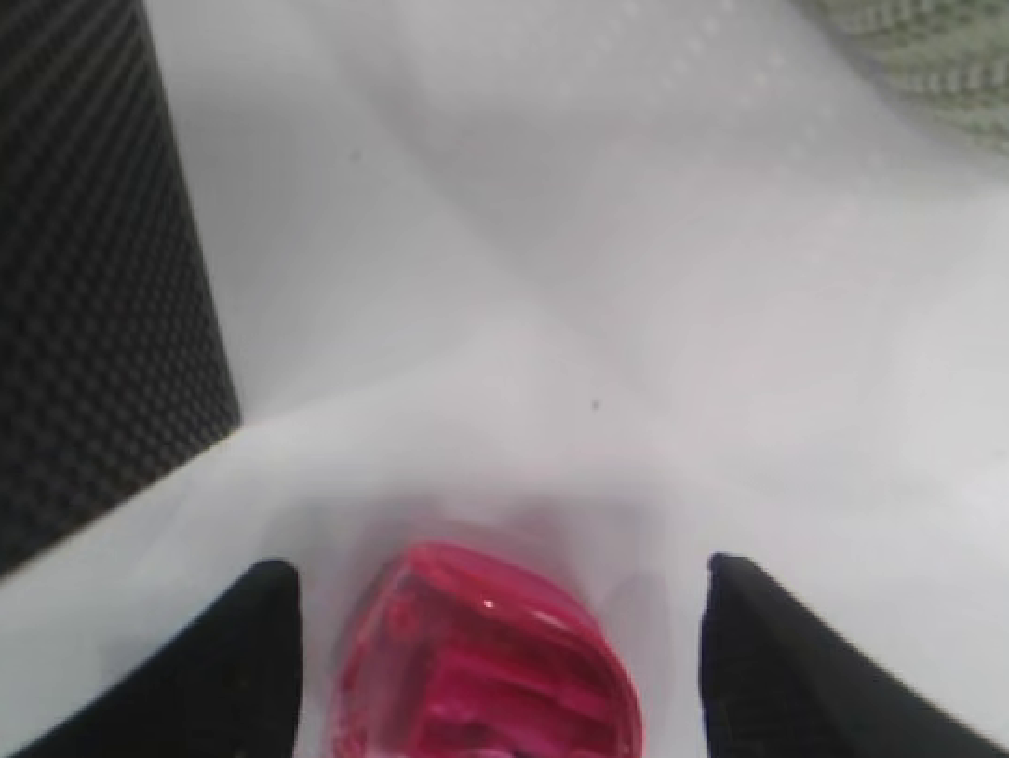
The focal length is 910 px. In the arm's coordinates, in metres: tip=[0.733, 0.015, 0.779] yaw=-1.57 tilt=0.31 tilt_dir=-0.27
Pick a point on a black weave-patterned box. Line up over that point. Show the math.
Black weave-patterned box: pixel (40, 265)
Where the gripper would land: (503, 625)
Gap right in the image ≈ -0.040 m
Gap up in the image ≈ 0.043 m
Image right, in the arm's axes = (cos(yaw), sin(yaw)) = (cos(-1.57), sin(-1.57)) = (0.001, -1.000)
Image up, in the arm's axes = (-sin(yaw), cos(yaw)) = (1.000, 0.001)
Move = gap right · image right + gap up · image up = -0.040 · (0.001, -1.000) + 0.043 · (1.000, 0.001) = (0.043, 0.040) m
New position = tip + move = (0.733, 0.015) + (0.043, 0.040) = (0.776, 0.055) m
Distance to move = √(0.043² + 0.040²) = 0.059 m
Lined up already (within 0.02 m)? 0.059 ≥ 0.02, so no
